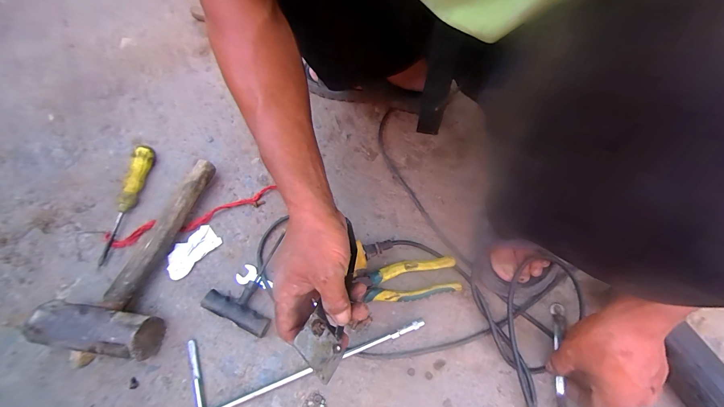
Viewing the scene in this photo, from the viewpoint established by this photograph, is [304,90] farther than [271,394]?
No

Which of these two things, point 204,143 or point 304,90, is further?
point 204,143

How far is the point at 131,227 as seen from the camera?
1.588 feet

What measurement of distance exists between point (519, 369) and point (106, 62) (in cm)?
94.8

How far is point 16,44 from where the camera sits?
2.212ft

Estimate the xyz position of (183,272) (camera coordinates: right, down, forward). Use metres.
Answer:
(-0.260, 0.100, 0.445)

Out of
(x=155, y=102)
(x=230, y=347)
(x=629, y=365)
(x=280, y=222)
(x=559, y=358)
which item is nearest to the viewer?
(x=629, y=365)

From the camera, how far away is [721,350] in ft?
1.323

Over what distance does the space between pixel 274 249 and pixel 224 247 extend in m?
0.081

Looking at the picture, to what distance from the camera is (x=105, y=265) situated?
0.451 metres

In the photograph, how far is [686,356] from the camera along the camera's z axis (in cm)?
35.0

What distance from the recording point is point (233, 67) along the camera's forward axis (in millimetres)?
302

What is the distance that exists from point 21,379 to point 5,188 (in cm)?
33.9

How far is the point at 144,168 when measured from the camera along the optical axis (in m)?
0.516

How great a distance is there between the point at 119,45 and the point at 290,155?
2.258 feet

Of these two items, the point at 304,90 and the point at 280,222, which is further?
the point at 280,222

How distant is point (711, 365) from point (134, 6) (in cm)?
127.1

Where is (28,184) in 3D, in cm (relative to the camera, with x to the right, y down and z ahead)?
(-57.3, -3.2, 52.7)

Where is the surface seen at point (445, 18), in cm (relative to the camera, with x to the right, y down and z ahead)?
(7.0, -15.3, 25.4)

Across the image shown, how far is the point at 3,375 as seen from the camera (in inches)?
15.41

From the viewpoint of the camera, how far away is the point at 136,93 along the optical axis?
0.619 m

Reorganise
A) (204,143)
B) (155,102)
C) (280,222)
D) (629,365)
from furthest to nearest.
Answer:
(155,102) > (204,143) > (280,222) > (629,365)

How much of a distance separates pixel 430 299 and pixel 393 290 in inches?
2.25
